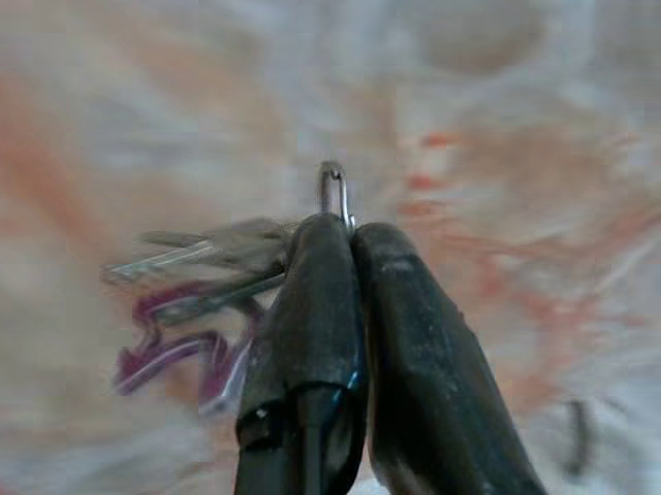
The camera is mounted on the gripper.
Range to the surface at x=27, y=18 (cm)? Return JSON.
Answer: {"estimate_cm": 12.3}
how far is the surface at x=555, y=196 from the surface at x=561, y=84 in real life
(in cm) Return JSON.
Answer: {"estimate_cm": 7.6}
From where the camera stands, is the surface at x=463, y=342 or the surface at x=109, y=127 closer? Return JSON.
Answer: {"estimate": "surface at x=463, y=342"}
